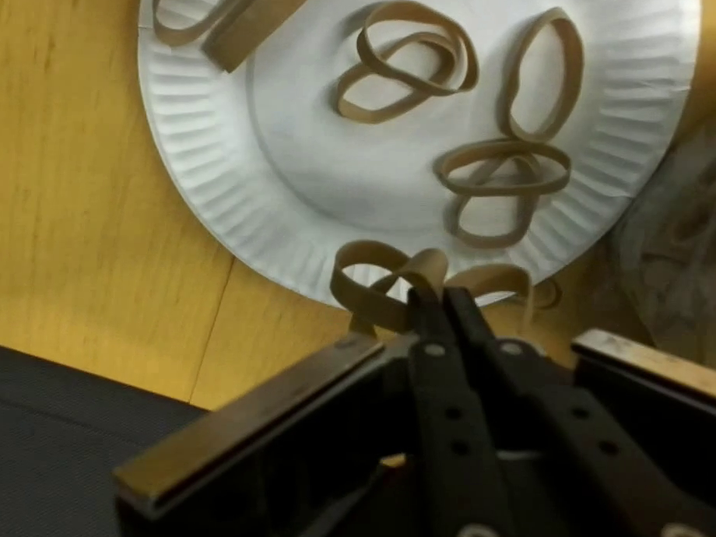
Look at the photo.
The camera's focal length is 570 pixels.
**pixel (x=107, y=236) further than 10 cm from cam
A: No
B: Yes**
B

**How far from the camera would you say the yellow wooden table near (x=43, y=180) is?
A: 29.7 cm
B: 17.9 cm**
A

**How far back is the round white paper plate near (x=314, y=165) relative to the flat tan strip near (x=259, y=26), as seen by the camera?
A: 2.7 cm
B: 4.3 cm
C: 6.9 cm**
B

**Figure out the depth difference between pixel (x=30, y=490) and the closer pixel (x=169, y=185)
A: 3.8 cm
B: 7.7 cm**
B

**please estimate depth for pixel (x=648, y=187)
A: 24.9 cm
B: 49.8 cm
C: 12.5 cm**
A

